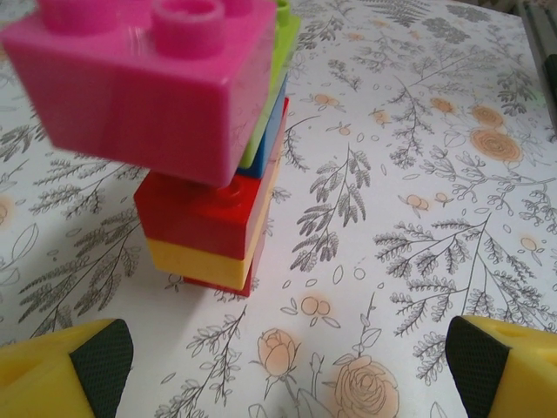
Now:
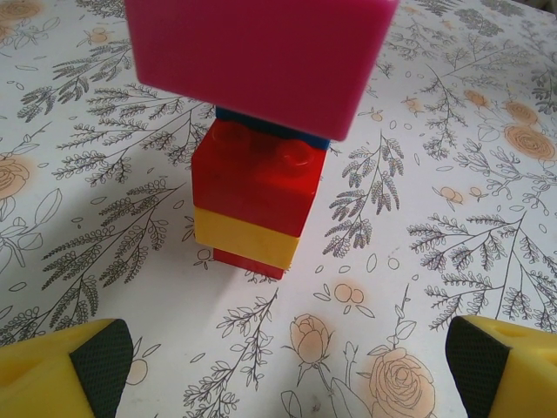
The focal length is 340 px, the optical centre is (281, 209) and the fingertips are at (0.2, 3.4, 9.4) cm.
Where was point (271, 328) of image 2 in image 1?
[240, 345]
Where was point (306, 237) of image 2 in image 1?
[274, 254]
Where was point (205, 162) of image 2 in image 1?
[148, 200]
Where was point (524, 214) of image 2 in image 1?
[489, 216]
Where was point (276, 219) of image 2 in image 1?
[219, 246]
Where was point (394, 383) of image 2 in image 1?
[359, 390]
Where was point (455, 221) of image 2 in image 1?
[421, 228]
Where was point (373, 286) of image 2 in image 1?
[339, 297]
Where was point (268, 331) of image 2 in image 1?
[236, 347]
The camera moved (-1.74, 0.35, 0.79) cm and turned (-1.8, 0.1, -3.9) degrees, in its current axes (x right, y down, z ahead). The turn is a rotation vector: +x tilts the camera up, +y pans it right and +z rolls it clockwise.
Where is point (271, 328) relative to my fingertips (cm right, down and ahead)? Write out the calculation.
Same point in image 1: (240, 345)
Lens distortion: small
Corrected for the turn = (240, 345) rotated by (1.8, -0.1, 3.9) degrees = (231, 330)
Parallax in x = 231 − 271 = -40 px
Pixels from centre = 231 − 281 = -50 px
Depth = (focal length × move right − pixels from centre × move ahead) / parallax = (340 × (-1.74) − (-50) × 0.79) / (-40) = (-591.6 − (-39.5)) / (-40) = -552.1 / (-40) = 13.8 cm
Right of the camera = (x − centre x) × depth / focal length = (271 − 281) × 13.8 / 340 = -0.4 cm
Down from the camera = (y − centre y) × depth / focal length = (328 − 209) × 13.8 / 340 = 4.8 cm
Offset = (right, down, depth) − fingertips = (-0.4, 4.8, 13.8) − (0.2, 3.4, 9.4) = (-0.6, 1.4, 4.4) cm
Would closing now pinch that exact spot? no
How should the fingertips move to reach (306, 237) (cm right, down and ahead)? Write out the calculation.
Same point in image 1: (274, 254)
Lens distortion: small
Corrected for the turn = (274, 254) rotated by (1.8, -0.1, 3.9) degrees = (271, 243)
Parallax in x = 271 − 306 = -35 px
Pixels from centre = 271 − 281 = -10 px
Depth = (focal length × move right − pixels from centre × move ahead) / parallax = (340 × (-1.74) − (-10) × 0.79) / (-35) = (-591.6 − (-7.9)) / (-35) = -583.7 / (-35) = 16.7 cm
Right of the camera = (x − centre x) × depth / focal length = (306 − 281) × 16.7 / 340 = 1.2 cm
Down from the camera = (y − centre y) × depth / focal length = (237 − 209) × 16.7 / 340 = 1.4 cm
Offset = (right, down, depth) − fingertips = (1.2, 1.4, 16.7) − (0.2, 3.4, 9.4) = (1.0, -2.0, 7.3) cm
Would closing now pinch that exact spot? no
